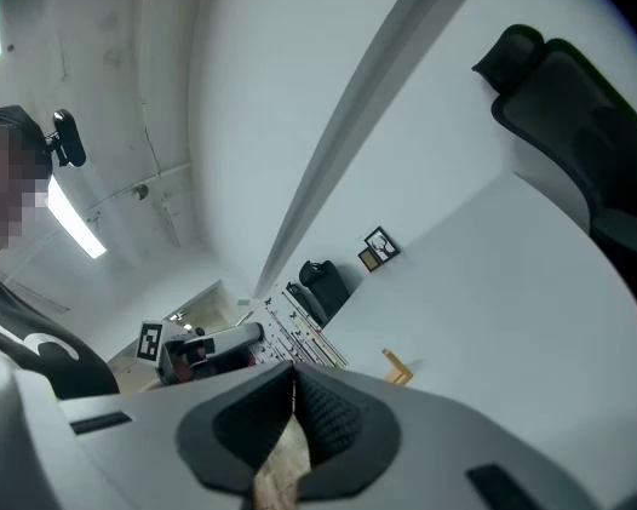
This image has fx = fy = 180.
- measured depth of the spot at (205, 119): 4.2 ft
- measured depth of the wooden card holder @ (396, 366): 0.8 ft
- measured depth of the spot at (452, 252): 1.6 ft
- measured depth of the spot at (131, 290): 6.6 ft
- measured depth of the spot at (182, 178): 6.3 ft
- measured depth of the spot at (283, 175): 3.7 ft
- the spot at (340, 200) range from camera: 3.8 ft
